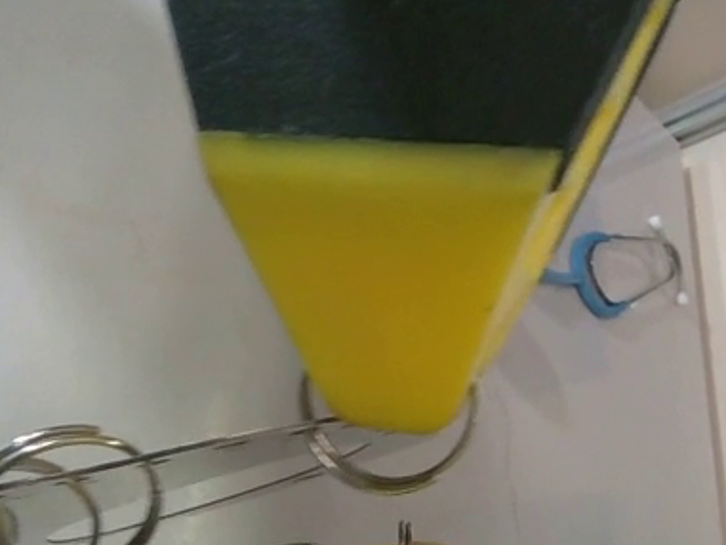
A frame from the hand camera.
closest to cam between the point at x=84, y=319 and the point at x=511, y=359? Tell me briefly. Answer: The point at x=84, y=319 is in front.
So how far is the point at x=326, y=121 from the point at x=719, y=80 (meters)? Tell me briefly. Answer: roughly 0.835 metres
What's the distance from my viewpoint to the point at x=719, y=80 (meters)? Tell me briefly. Answer: The camera is 0.788 metres from the point at x=719, y=80.
What's the distance from my viewpoint to the point at x=342, y=77 (meters)? Tell me briefly. Answer: Somewhere near 0.071 metres.
How far back from the lens is the point at x=326, y=121 (meters)? Tell me briefly. Answer: The depth is 0.071 metres.
Give the depth of the point at x=551, y=284 relative to the camera. [meters] Tell me briefly. Answer: The depth is 0.518 metres.
Quick one: depth of the point at x=319, y=223 (meters)? Tell me briefly. Answer: I'd say 0.074 metres.
